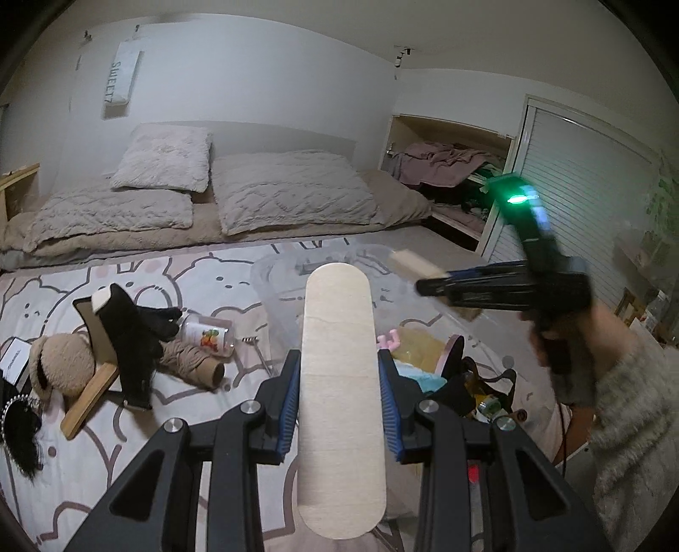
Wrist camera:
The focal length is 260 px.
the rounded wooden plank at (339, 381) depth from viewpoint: 0.10 meters
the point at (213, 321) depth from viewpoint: 0.41 meters
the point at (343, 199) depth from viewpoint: 1.02 meters
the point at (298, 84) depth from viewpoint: 0.97 meters
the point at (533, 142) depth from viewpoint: 0.73 meters
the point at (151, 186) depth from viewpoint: 0.69 meters
